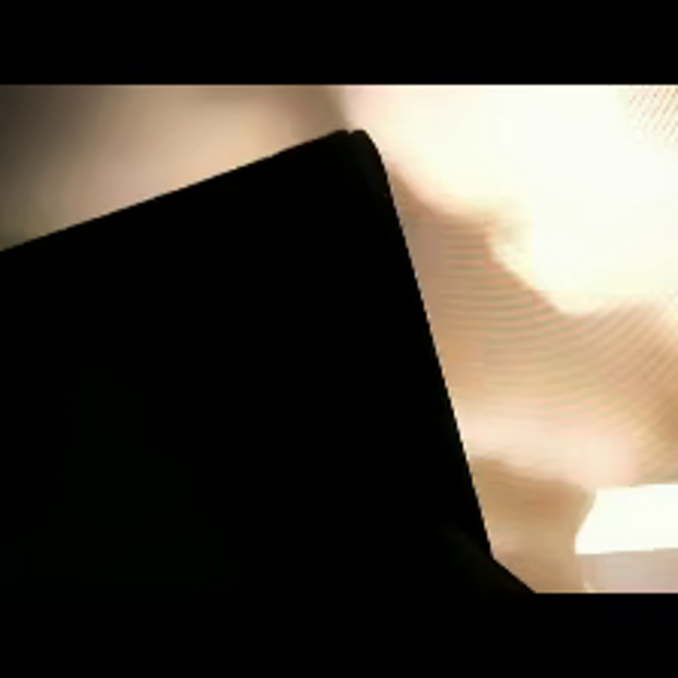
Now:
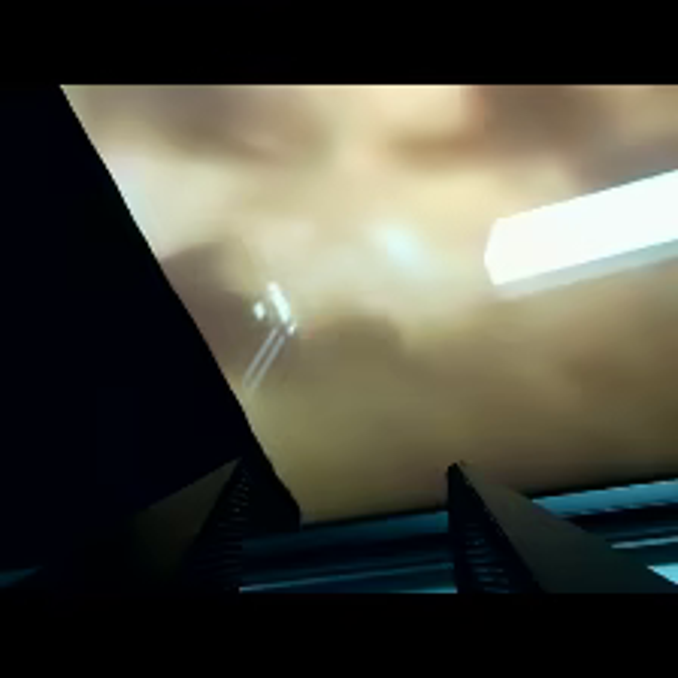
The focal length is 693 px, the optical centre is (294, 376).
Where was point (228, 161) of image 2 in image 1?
out of view
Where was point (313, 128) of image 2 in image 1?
out of view
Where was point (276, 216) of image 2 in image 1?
out of view
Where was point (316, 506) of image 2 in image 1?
out of view
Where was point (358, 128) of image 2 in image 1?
out of view
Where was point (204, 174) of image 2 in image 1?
out of view
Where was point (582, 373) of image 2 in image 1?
out of view
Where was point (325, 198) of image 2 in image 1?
out of view
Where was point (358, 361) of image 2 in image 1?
out of view
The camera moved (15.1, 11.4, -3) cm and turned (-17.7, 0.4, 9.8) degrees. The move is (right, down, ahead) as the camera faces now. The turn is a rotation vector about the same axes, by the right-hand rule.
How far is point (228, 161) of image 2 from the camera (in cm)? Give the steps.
In image 1: out of view, so can't triangulate
Estimated depth ~ 27.3 cm
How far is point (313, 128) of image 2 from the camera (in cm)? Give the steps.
In image 1: out of view, so can't triangulate
Estimated depth ~ 26.2 cm
